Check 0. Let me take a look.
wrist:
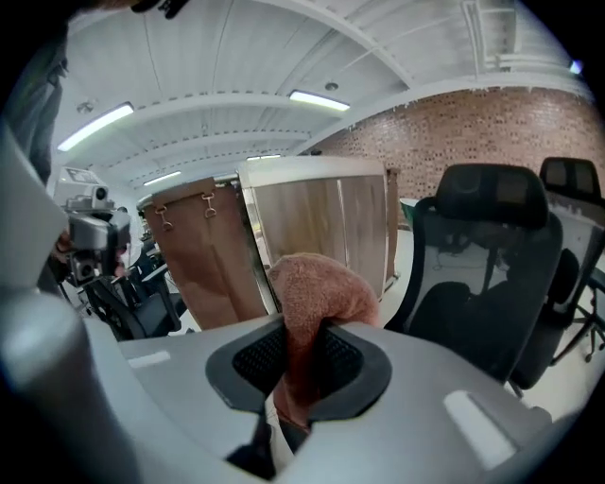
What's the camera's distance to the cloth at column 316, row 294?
It's about 0.090 m away.
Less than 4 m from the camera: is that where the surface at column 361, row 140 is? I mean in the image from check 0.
Yep.
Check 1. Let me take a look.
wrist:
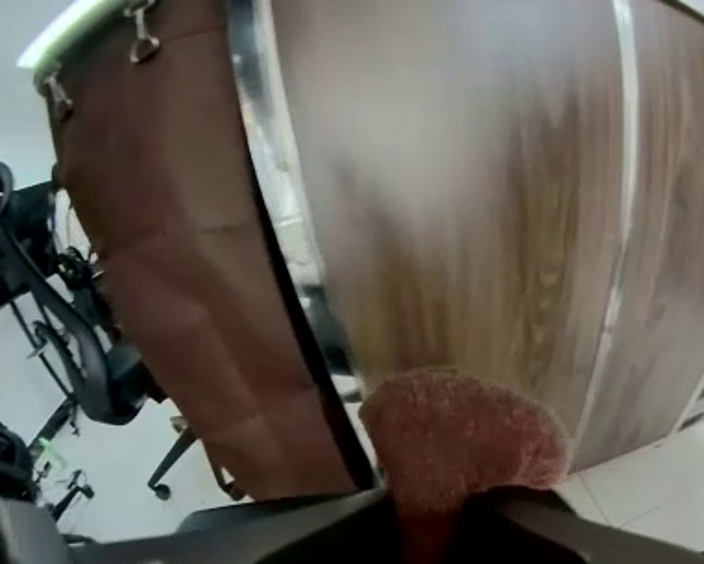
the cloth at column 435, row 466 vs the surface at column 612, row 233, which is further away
The surface at column 612, row 233 sits farther back.
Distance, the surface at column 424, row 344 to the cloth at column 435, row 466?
Estimated: 0.241 m.
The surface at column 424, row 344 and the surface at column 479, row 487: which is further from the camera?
The more distant is the surface at column 424, row 344.
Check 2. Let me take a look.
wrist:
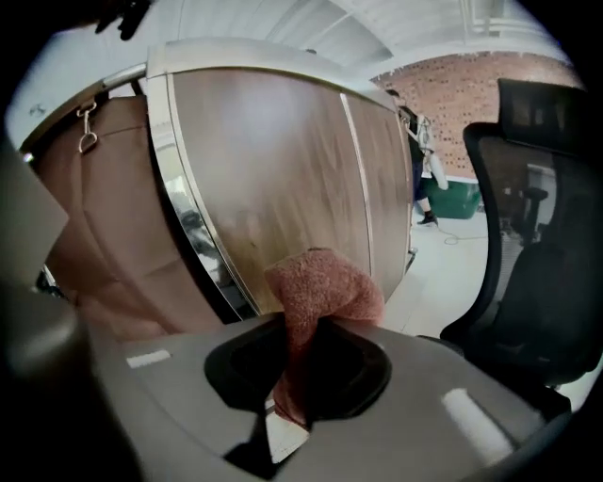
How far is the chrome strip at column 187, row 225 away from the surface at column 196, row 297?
Somewhere around 0.127 m.
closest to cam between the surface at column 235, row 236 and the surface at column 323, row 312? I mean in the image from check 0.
The surface at column 323, row 312 is closer.
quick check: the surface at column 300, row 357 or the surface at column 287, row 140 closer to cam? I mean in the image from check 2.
I'd say the surface at column 300, row 357.
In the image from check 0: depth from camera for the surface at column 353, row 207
About 0.610 m from the camera.
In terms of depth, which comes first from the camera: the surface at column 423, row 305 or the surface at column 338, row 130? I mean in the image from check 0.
The surface at column 423, row 305 is closest.
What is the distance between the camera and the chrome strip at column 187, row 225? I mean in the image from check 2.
It's roughly 0.144 m from the lens.
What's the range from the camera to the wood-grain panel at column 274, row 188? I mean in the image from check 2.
0.206 m from the camera.
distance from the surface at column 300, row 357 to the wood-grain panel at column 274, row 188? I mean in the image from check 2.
Straight line: 0.206 m.
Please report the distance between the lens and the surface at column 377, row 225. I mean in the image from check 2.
Estimated at 0.420 m.
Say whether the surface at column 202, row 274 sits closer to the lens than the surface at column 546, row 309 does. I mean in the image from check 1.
Nope.
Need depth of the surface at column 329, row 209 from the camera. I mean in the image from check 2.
The camera is 0.283 m from the surface at column 329, row 209.
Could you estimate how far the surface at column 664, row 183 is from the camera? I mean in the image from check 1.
Maybe 0.207 m.
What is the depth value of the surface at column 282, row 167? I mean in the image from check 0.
It's about 0.399 m away.
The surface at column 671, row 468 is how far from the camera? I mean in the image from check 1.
The camera is 0.353 m from the surface at column 671, row 468.
